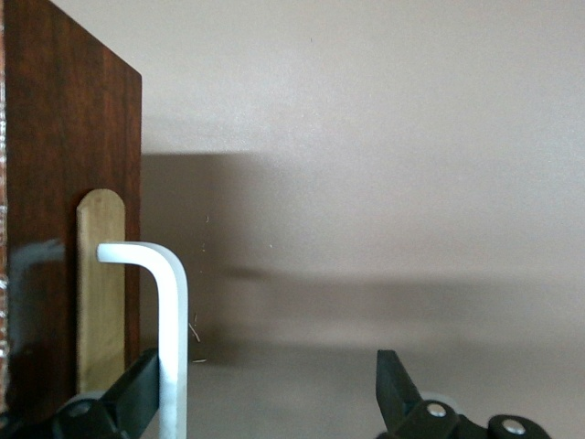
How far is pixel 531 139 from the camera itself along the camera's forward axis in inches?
10.06

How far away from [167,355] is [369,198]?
18.3 centimetres

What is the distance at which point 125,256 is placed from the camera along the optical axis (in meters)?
0.143

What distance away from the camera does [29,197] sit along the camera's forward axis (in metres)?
0.119

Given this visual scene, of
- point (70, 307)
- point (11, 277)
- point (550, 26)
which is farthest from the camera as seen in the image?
point (550, 26)

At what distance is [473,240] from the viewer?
0.863 ft

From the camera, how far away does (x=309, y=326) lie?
0.279 meters

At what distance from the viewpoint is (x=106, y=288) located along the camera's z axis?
0.497ft

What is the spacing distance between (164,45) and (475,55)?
0.781 feet

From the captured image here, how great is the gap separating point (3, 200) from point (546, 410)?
35.0 centimetres

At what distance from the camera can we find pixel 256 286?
11.11 inches

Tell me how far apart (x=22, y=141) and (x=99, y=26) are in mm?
226

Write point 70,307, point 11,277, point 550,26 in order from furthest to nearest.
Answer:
point 550,26, point 70,307, point 11,277

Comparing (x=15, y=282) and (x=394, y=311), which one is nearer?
(x=15, y=282)

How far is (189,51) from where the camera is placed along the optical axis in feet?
0.915

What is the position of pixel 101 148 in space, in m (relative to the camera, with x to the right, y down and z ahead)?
(-0.086, -0.033, 0.156)

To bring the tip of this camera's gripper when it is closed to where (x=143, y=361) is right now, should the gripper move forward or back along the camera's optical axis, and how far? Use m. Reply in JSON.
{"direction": "back", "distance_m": 0.029}

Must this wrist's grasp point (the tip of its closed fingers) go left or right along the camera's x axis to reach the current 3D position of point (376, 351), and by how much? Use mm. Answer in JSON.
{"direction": "right", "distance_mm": 73}

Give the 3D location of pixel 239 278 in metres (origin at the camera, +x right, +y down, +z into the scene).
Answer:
(-0.044, 0.044, 0.283)

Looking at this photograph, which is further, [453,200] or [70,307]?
[453,200]

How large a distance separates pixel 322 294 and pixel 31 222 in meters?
0.200

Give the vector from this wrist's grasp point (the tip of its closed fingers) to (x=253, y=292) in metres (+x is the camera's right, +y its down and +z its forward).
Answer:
(-0.023, -0.008, 0.118)

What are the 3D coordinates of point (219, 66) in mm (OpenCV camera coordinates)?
(-59, -123, 277)

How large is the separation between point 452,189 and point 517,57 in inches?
4.15

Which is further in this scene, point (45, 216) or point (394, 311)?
point (394, 311)

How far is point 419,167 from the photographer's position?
26.5 centimetres

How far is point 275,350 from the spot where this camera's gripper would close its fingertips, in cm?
12.5
